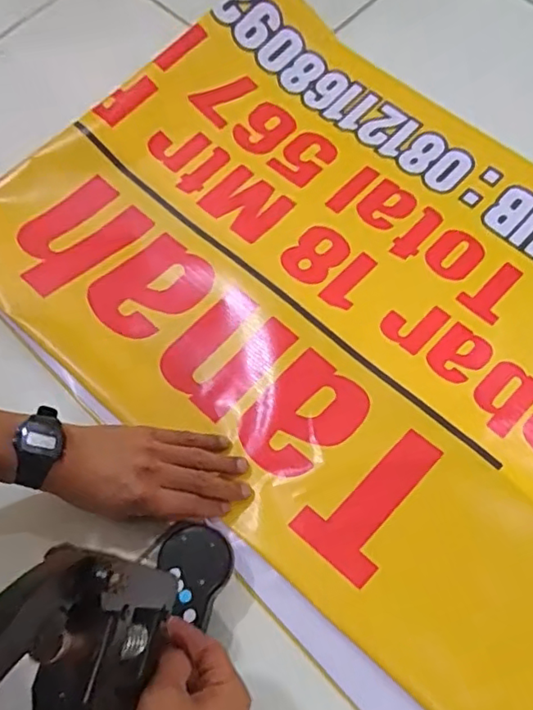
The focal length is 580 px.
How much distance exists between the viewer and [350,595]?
0.450 metres

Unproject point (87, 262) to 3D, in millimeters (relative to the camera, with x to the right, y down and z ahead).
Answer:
(-175, -84, 633)

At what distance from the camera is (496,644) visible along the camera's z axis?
41.2 cm

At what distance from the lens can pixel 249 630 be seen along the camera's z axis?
1.456ft

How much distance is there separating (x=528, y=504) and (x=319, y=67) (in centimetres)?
54.9

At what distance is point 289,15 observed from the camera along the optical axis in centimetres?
74.5

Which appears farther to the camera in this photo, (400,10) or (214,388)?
(400,10)

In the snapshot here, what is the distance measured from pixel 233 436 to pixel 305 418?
0.068 m

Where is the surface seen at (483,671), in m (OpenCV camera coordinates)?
(0.172, 0.250, 0.407)

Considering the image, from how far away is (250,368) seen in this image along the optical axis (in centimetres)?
56.1

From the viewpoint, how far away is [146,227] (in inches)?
25.71

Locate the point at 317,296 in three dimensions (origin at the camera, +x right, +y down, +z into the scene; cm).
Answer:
(5.4, -5.2, 58.8)

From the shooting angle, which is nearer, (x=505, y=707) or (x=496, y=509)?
(x=505, y=707)

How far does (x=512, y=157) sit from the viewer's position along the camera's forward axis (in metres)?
0.646

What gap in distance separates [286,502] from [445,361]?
0.201 m

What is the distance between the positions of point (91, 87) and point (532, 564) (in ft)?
2.563

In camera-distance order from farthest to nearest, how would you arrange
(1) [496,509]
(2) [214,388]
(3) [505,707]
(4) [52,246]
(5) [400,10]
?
(5) [400,10], (4) [52,246], (2) [214,388], (1) [496,509], (3) [505,707]

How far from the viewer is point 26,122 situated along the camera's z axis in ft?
2.825

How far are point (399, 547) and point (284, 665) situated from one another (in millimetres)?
134

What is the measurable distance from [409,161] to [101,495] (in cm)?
47.4

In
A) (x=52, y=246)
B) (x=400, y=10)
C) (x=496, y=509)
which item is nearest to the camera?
(x=496, y=509)

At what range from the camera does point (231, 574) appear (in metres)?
0.454

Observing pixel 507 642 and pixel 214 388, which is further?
pixel 214 388
